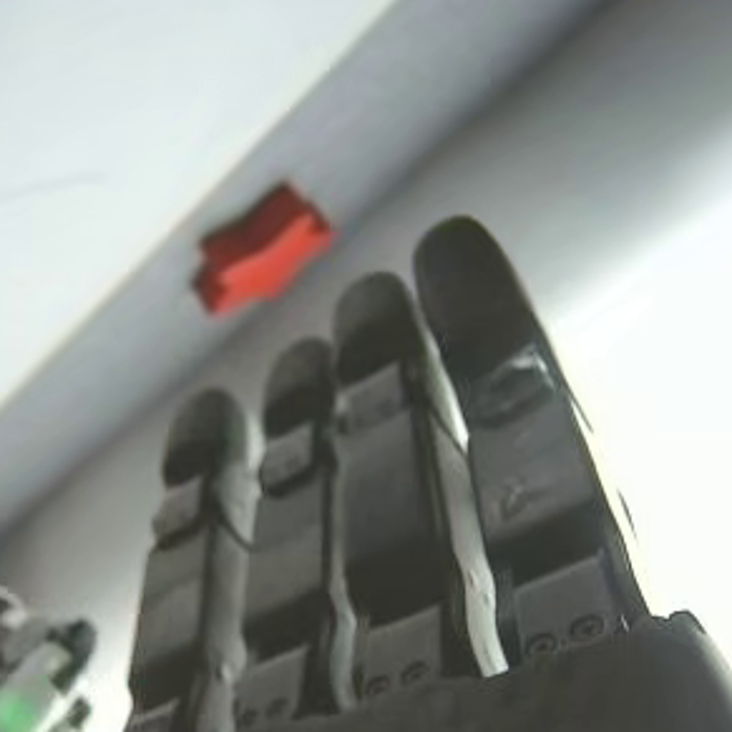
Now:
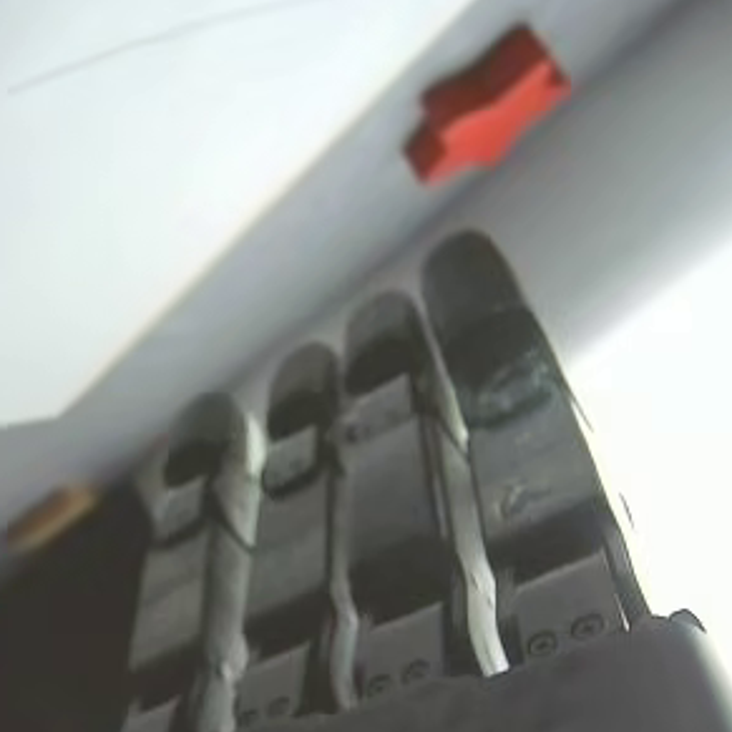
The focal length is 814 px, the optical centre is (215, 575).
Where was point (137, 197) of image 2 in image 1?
out of view
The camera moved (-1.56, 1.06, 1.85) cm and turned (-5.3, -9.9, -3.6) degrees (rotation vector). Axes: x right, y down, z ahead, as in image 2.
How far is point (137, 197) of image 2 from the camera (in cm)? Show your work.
Match in image 1: out of view, so can't triangulate
Depth ≈ 24.8 cm
